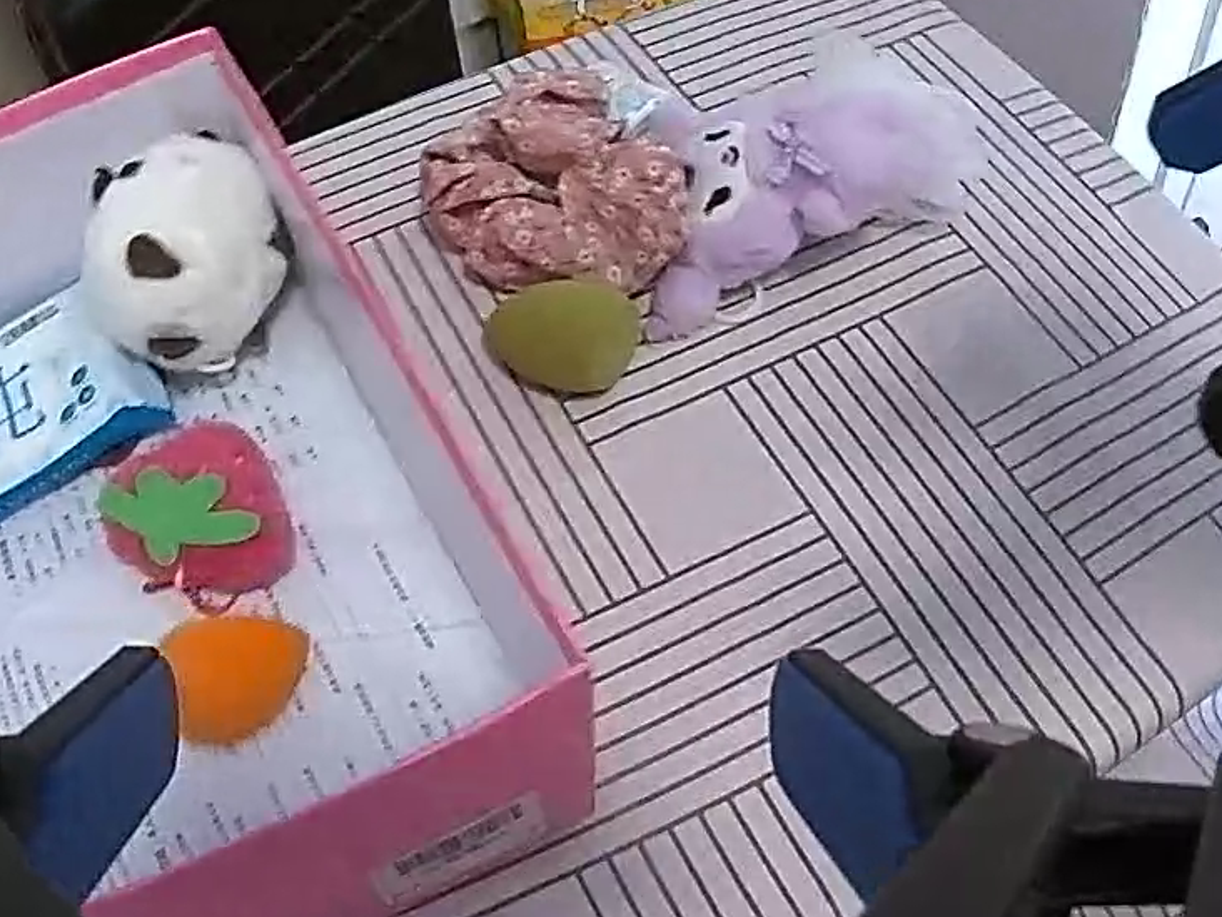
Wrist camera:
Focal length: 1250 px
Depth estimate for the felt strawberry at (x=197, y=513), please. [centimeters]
approx. 39.2 centimeters

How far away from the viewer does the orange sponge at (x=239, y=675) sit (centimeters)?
approx. 37.2 centimeters

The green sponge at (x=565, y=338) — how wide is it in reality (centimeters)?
approx. 5.6 centimeters

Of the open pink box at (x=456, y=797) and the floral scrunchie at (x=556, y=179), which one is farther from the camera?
the floral scrunchie

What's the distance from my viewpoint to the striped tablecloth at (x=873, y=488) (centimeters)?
approx. 41.1 centimeters

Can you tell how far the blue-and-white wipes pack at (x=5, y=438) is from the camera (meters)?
approx. 0.440 meters

